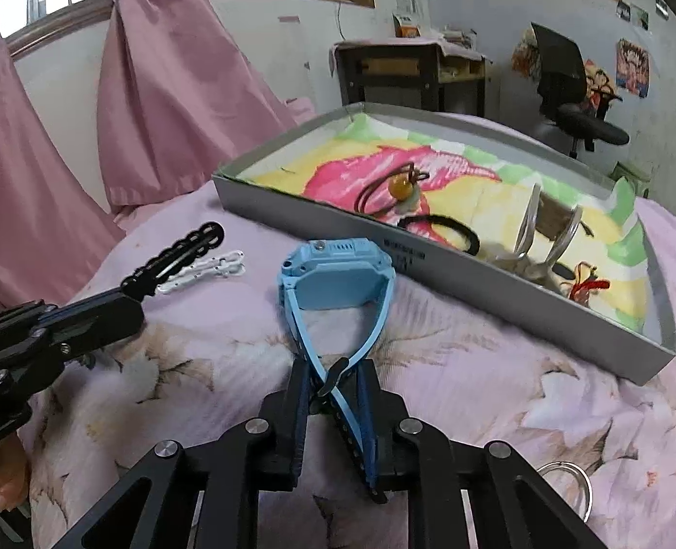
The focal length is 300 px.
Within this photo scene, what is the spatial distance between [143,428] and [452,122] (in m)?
0.401

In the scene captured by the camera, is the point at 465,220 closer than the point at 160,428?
No

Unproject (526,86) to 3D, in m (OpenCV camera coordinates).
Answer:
(1.228, -1.238, 1.352)

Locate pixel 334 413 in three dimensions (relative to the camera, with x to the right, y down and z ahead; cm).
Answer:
(-0.1, 5.1, 10.2)

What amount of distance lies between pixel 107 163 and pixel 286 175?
0.485 m

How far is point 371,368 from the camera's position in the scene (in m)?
0.106

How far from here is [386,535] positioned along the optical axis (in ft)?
0.238

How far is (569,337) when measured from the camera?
119mm

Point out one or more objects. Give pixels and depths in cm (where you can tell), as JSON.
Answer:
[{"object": "black hair tie", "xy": [443, 230]}, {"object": "amber bead pendant", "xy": [401, 187], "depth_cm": 20.4}, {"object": "tray", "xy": [472, 262], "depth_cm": 13.3}, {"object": "white hair clip", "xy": [210, 269], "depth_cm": 16.6}, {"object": "metal ring", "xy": [573, 488]}, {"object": "small red tassel", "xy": [588, 286]}]

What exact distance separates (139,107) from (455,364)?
66.5cm

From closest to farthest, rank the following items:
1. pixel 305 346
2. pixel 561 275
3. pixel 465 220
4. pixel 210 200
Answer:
pixel 305 346, pixel 561 275, pixel 465 220, pixel 210 200

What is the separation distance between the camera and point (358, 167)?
0.275 metres

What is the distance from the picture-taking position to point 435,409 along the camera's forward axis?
111 millimetres

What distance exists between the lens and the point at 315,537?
2.69 inches

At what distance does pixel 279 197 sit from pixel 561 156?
320 mm

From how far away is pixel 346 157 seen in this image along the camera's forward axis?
11.56 inches

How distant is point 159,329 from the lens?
0.403 ft

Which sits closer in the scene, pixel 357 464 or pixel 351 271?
pixel 357 464
